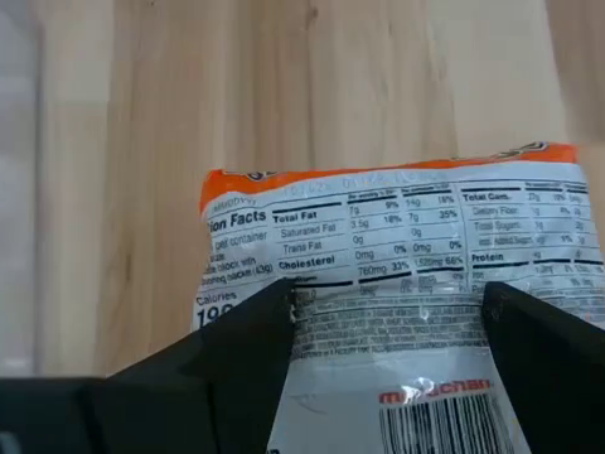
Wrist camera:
the orange Maruchan packet @ (400, 252) position wrt fingertips = right 1 mm, then up 13 mm, then forward 0 mm
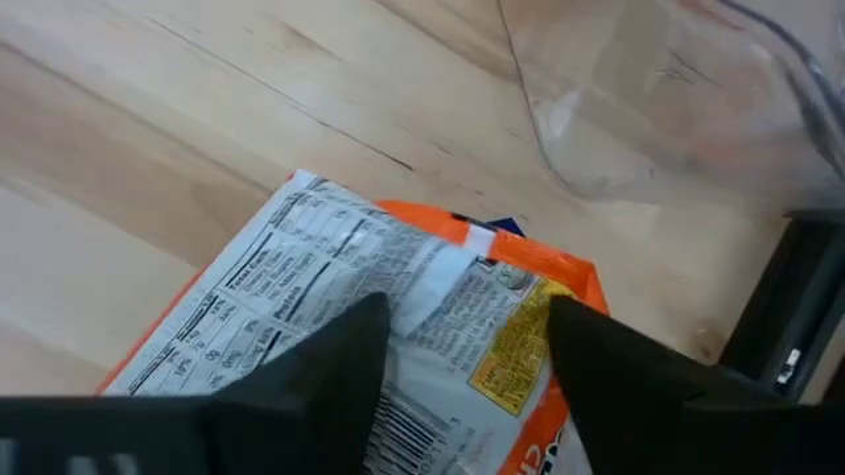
the packet @ (395, 276) position wrt fingertips = left 18 mm, then up 14 mm, then back 8 mm
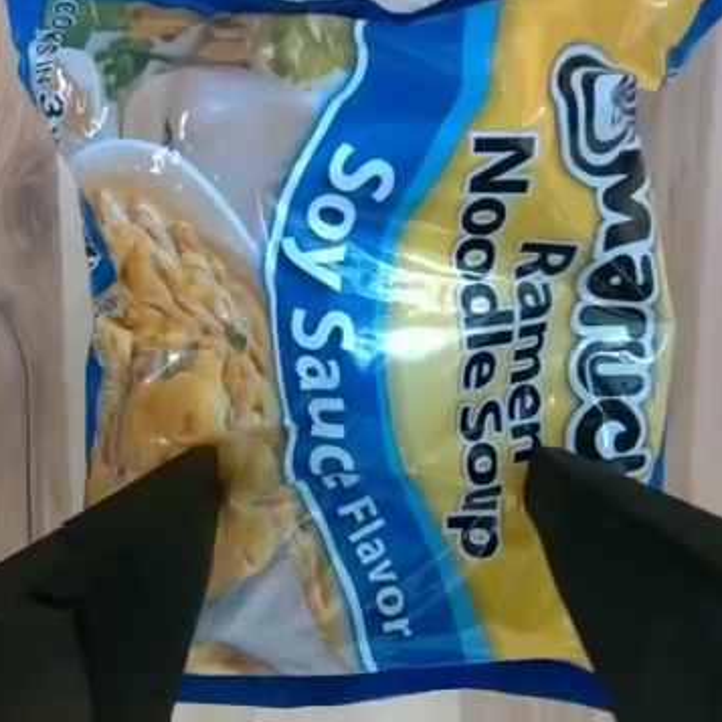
the blue-and-yellow soy sauce noodle packet @ (371, 340) position wrt fingertips = left 2 mm, then up 24 mm, then back 0 mm
